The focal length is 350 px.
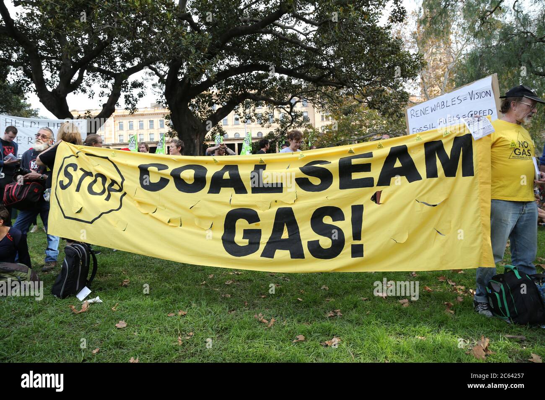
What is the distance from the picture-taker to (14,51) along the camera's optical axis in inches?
543

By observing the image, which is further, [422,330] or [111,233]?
[111,233]

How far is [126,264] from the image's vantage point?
5.54 meters

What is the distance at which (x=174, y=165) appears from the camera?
436 cm

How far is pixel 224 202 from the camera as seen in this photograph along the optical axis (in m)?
4.13

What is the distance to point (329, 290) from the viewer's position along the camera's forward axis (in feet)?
14.5

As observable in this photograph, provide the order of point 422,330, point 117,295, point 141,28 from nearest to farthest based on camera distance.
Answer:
point 422,330
point 117,295
point 141,28

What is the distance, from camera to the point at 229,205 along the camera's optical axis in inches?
162

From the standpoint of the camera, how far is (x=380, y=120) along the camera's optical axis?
80.2 feet

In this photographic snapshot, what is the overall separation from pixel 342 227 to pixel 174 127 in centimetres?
1438

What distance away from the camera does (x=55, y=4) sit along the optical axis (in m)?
8.84

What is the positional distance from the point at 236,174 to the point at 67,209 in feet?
7.47

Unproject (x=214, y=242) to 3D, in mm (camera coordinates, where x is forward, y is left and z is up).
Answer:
(4055, 666, -493)

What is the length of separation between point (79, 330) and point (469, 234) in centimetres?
384

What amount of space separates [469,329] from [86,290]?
414 centimetres

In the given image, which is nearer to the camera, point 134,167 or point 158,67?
point 134,167

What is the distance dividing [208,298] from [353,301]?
1.67 metres

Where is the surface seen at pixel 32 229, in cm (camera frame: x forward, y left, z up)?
(845, 573, -70)

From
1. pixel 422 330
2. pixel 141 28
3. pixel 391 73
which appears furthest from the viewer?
pixel 391 73

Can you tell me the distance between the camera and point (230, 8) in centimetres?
1171

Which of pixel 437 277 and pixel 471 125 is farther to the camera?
pixel 437 277

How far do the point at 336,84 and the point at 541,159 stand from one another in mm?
9624

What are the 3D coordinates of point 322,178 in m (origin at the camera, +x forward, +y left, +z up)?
(3.92, -0.55, 0.24)
